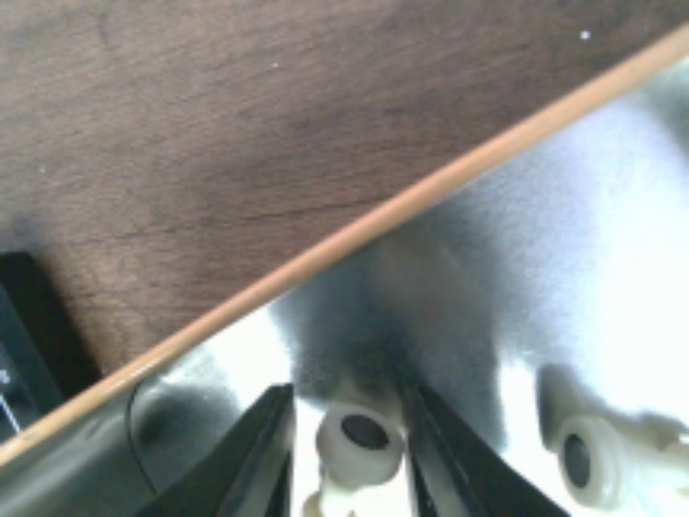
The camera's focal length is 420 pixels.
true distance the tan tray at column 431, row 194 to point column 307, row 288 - 59 millimeters
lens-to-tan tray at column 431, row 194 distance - 48 millimeters
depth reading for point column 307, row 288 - 102 millimeters
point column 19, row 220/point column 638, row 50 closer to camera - point column 638, row 50
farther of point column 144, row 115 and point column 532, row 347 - point column 144, row 115
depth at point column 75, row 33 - 115 millimeters
